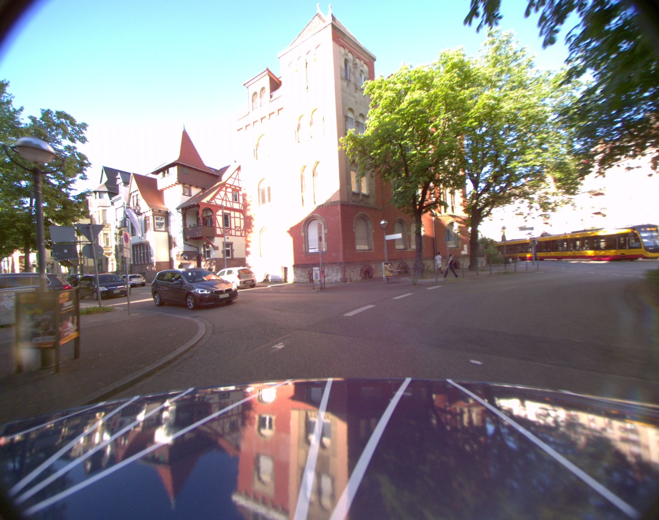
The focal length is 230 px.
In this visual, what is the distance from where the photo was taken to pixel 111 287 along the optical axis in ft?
46.9

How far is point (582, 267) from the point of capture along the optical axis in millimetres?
20773

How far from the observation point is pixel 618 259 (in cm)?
2287

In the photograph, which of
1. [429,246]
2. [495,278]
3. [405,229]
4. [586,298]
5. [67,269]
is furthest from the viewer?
[67,269]

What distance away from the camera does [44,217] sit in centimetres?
1499

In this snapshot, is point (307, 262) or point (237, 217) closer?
point (307, 262)

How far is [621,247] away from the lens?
2240 cm

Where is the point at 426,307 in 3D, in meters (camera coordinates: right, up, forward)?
(3.16, -1.48, 7.64)

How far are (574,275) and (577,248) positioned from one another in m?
18.0

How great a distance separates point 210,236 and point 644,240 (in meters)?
44.6

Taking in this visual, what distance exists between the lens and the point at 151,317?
826cm

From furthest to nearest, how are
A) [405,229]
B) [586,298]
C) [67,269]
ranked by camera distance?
[67,269] > [405,229] > [586,298]

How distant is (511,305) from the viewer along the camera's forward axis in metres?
7.29

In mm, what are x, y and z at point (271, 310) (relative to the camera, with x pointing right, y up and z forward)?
(-2115, -1714, 8253)

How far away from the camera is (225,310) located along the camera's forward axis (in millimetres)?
8882

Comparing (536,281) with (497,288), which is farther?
(536,281)

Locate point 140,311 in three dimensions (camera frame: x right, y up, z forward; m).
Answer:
(-8.37, -2.13, 10.16)

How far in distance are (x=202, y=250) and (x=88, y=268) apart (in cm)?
3047

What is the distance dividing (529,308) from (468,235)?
59.1ft

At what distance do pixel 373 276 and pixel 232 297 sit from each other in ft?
33.8

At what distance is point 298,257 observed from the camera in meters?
16.8

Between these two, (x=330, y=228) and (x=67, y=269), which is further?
(x=67, y=269)

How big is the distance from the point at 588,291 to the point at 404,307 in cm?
798
